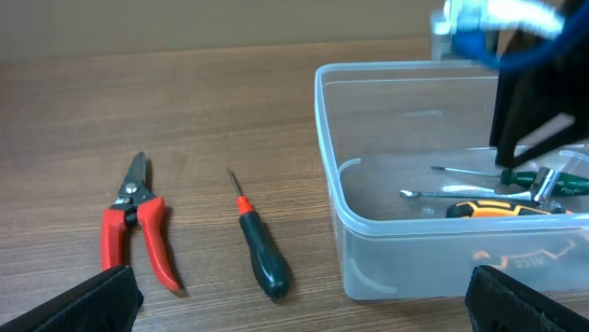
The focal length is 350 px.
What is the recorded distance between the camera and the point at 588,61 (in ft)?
0.603

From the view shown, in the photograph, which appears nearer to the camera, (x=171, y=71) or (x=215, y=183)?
(x=215, y=183)

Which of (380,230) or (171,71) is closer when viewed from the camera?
(380,230)

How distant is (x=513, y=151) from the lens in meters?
0.254

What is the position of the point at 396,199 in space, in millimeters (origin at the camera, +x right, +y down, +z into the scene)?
(94, 31, 319)

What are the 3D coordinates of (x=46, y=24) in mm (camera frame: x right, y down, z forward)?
(-377, -216, 535)

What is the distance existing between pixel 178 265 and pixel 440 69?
27.7 cm

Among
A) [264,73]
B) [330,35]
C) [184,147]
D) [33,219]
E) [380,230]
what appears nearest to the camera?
[380,230]

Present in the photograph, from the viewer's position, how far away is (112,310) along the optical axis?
3.37 inches

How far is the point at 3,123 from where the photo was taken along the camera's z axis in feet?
1.408

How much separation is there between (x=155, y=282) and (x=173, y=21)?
43.4 centimetres

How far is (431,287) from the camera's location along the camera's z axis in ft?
0.767

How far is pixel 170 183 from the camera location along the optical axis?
34.3cm

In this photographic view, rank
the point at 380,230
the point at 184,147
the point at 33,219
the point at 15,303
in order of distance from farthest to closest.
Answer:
the point at 184,147
the point at 33,219
the point at 15,303
the point at 380,230

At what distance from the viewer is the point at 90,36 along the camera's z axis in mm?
553

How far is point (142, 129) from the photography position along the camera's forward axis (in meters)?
0.411

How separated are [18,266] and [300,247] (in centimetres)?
22.0

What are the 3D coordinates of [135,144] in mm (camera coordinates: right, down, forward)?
(-176, -23, 390)

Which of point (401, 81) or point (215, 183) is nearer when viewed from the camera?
point (401, 81)

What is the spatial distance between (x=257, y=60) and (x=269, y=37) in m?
0.066

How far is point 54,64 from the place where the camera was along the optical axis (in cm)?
54.9

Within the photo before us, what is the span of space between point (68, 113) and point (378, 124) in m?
0.381

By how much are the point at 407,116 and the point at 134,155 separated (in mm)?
287
